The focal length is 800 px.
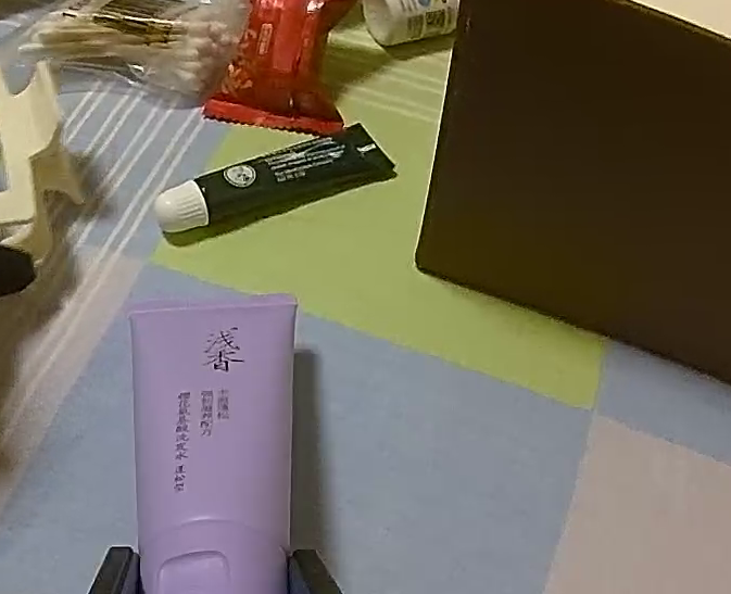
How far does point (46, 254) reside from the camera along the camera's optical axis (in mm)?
260

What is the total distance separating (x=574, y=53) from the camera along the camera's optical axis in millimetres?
180

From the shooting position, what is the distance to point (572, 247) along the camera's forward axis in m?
0.233

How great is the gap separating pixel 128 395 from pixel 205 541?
0.369 ft

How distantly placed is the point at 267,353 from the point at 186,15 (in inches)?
7.08

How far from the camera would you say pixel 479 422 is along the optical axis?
0.241 m

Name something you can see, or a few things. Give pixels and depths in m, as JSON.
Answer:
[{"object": "purple tube", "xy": [213, 451], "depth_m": 0.148}]

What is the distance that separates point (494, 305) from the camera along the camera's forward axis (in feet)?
0.867

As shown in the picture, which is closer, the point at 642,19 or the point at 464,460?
the point at 642,19

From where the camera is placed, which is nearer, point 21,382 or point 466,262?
point 21,382

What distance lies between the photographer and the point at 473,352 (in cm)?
25.4

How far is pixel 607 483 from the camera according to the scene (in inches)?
9.19

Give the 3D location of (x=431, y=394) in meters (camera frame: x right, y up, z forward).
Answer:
(0.020, -0.029, 0.244)

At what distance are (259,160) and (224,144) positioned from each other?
0.028 meters

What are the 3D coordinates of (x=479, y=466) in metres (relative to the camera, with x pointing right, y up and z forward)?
(0.034, -0.048, 0.233)

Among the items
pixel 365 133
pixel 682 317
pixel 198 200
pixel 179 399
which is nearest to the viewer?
pixel 179 399

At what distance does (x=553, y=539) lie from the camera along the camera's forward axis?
222mm

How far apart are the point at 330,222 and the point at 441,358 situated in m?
0.062
